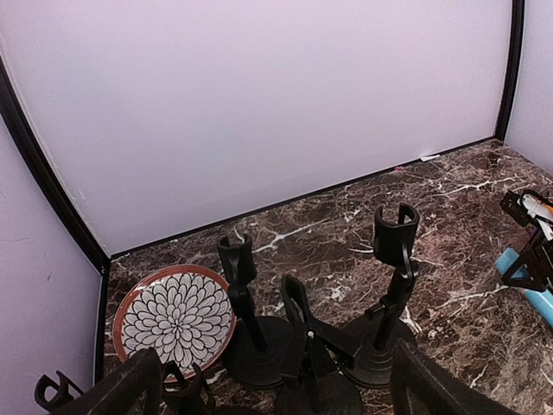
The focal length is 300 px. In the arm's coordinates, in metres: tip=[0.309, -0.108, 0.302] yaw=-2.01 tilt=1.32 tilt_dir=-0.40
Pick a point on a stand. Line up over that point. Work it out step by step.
Stand: at (254, 354)
Where the gripper would land: below the picture
Offset right in the picture: about -0.064 m
Offset up in the picture: about 0.124 m
Picture right, in the arm's axes = (cos(yaw), sin(yaw)) = (cos(-2.01), sin(-2.01)) = (-0.425, -0.905)
Picture up, in the arm's axes = (-sin(yaw), cos(yaw)) = (0.905, -0.425)
Move = offset right * picture right + offset up * picture up = -0.064 * (-0.425, -0.905) + 0.124 * (0.905, -0.425) = (0.139, 0.005) m
Target = tip + move = (0.309, -0.108) + (0.139, 0.005) = (0.448, -0.103) m
Length of the move = sqrt(0.139^2 + 0.005^2) = 0.139 m
Lined up already (within 0.02 m)? 0.139 >= 0.02, so no
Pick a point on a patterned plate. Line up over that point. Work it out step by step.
Patterned plate: at (177, 313)
Where the gripper would land: below the picture
Offset right in the picture: about -0.194 m
Offset up in the picture: about 0.201 m
Picture right, in the arm's axes = (cos(yaw), sin(yaw)) = (cos(-2.01), sin(-2.01)) = (-0.425, -0.905)
Picture up, in the arm's axes = (-sin(yaw), cos(yaw)) = (0.905, -0.425)
Move = offset right * picture right + offset up * picture up = -0.194 * (-0.425, -0.905) + 0.201 * (0.905, -0.425) = (0.264, 0.090) m
Target = tip + move = (0.309, -0.108) + (0.264, 0.090) = (0.573, -0.018) m
Length of the move = sqrt(0.264^2 + 0.090^2) = 0.279 m
Lined up already (within 0.02 m)? 0.279 >= 0.02, so no
